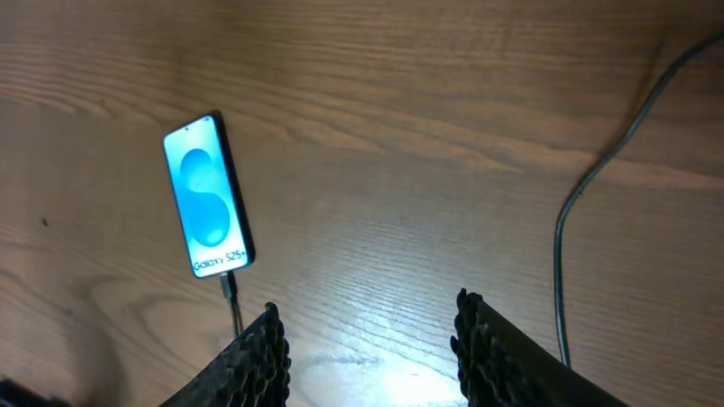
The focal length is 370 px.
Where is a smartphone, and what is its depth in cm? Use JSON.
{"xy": [207, 192], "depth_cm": 37.1}
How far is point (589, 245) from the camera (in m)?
0.265
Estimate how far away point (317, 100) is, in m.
0.337
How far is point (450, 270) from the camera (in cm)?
29.9
